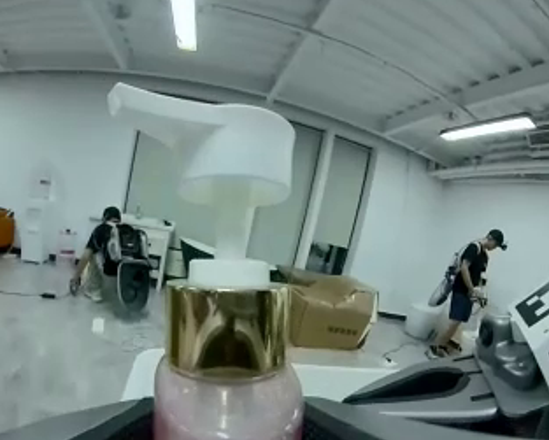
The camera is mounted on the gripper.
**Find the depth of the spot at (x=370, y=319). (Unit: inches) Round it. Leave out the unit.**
96

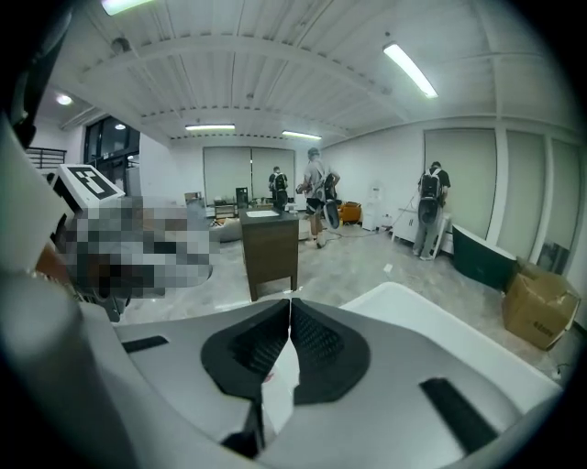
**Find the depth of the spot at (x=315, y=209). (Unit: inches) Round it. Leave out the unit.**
84

